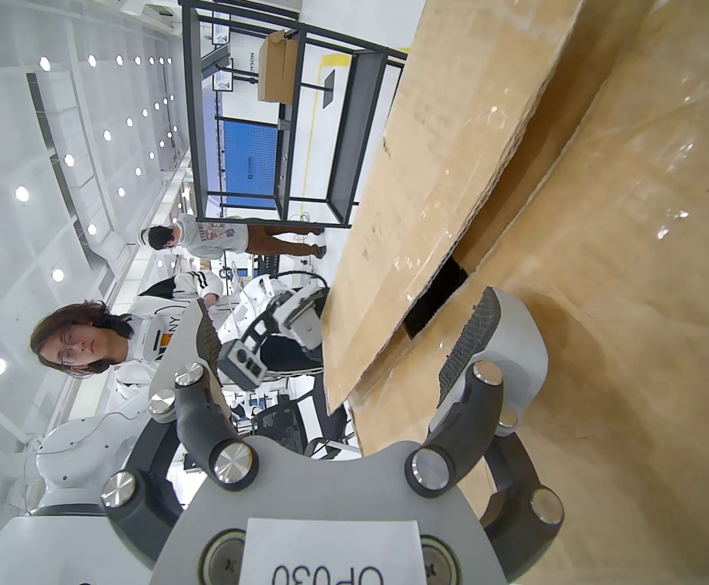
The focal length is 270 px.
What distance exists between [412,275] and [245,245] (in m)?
2.325

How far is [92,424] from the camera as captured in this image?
1.461 ft

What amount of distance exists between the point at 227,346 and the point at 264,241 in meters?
2.191

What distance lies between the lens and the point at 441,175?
0.424 ft

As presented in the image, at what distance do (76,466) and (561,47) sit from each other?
0.689 meters

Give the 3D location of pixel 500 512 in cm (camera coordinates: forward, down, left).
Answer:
(6.1, 5.8, -4.0)

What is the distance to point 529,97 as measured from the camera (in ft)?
0.279

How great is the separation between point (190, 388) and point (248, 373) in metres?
0.277

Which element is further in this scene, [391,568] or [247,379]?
[247,379]

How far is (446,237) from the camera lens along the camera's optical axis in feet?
0.413

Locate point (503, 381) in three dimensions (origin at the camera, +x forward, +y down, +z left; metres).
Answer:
(0.070, 0.027, -0.044)

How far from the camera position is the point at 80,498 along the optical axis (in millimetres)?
360

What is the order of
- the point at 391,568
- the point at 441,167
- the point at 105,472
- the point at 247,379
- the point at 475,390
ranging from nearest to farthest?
1. the point at 391,568
2. the point at 475,390
3. the point at 441,167
4. the point at 247,379
5. the point at 105,472

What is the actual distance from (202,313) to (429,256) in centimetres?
10.9

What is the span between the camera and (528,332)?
78mm

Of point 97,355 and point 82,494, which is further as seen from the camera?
point 97,355

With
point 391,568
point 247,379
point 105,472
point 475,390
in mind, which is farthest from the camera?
point 105,472

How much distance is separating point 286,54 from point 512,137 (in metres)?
1.145

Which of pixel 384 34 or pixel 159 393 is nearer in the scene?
pixel 159 393

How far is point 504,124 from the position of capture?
9.5cm

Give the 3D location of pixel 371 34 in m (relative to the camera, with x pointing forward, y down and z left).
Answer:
(1.600, -1.568, -0.202)

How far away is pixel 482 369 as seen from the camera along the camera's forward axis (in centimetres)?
7.1

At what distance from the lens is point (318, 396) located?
1316mm
